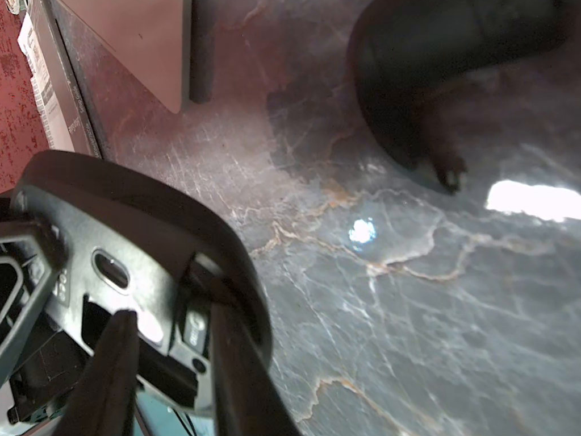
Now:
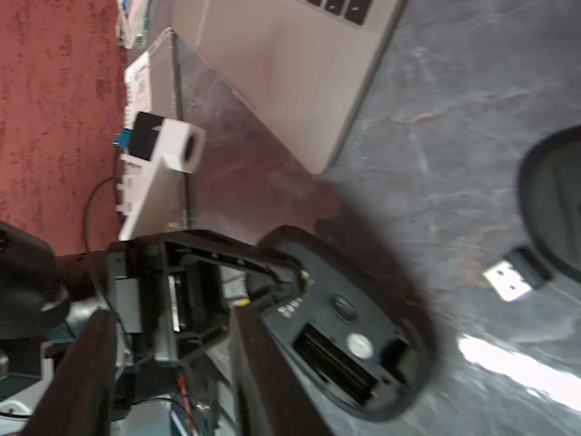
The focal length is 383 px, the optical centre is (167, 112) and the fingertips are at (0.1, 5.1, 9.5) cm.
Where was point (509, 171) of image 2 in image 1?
[340, 62]
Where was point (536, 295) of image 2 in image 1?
[393, 208]
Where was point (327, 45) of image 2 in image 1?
out of view
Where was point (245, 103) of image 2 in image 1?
[105, 45]
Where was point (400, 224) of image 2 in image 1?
[262, 150]
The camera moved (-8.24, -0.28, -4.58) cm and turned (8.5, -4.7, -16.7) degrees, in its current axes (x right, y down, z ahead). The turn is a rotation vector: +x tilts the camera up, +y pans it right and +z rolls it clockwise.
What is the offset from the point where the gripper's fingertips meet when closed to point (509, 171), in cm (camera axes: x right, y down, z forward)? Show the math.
Match in image 1: (340, 62)
Lens distortion: small
With the camera's turn undone = (340, 62) rotated by (-8.5, 4.7, 16.7) degrees = (378, 176)
Shift in x = 378 - 509 = -131 px
Pixels from centre = 378 - 167 = 211 px
Depth = (focal length · move right - pixels from centre · move ahead) / shift = (383 · (-8.24) - 211 · (-4.58)) / (-131) = (-3155.92 - (-966.38)) / (-131) = -2189.54 / (-131) = 16.7 cm
Right of the camera ≈ 15.0 cm
Down from the camera ≈ 2.4 cm
Offset = (right, down, depth) - fingertips = (15.0, 2.4, 16.7) - (0.1, 5.1, 9.5) = (14.9, -2.7, 7.2) cm
Between the fingers? no
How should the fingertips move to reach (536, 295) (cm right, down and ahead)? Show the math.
Match in image 1: (393, 208)
Lens distortion: small
With the camera's turn undone = (393, 208) rotated by (-8.5, 4.7, 16.7) degrees = (403, 352)
Shift in x = 403 - 536 = -133 px
Pixels from centre = 403 - 167 = 236 px
Depth = (focal length · move right - pixels from centre · move ahead) / shift = (383 · (-8.24) - 236 · (-4.58)) / (-133) = (-3155.92 - (-1080.88)) / (-133) = -2075.04 / (-133) = 15.6 cm
Right of the camera ≈ 15.1 cm
Down from the camera ≈ 7.0 cm
Offset = (right, down, depth) - fingertips = (15.1, 7.0, 15.6) - (0.1, 5.1, 9.5) = (15.0, 1.9, 6.1) cm
Between the fingers? no
